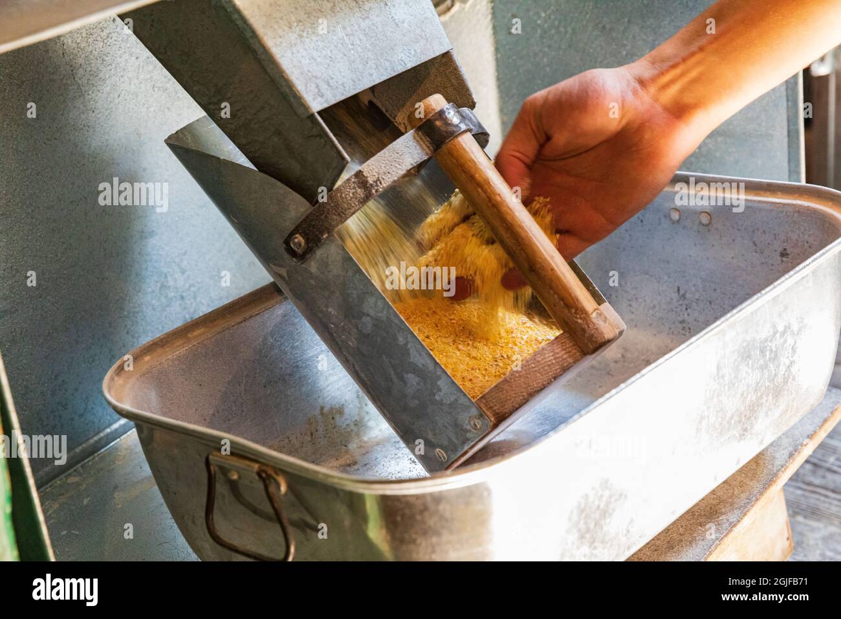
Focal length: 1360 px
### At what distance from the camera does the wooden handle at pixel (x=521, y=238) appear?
90.5 centimetres.

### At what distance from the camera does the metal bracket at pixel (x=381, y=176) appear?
86.8 centimetres.

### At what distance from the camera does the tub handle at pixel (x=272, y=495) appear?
79.3 centimetres.

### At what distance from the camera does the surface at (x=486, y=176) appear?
90.4 centimetres.

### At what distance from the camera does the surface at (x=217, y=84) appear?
88.5 centimetres.

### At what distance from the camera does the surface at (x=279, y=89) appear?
85.7 centimetres.

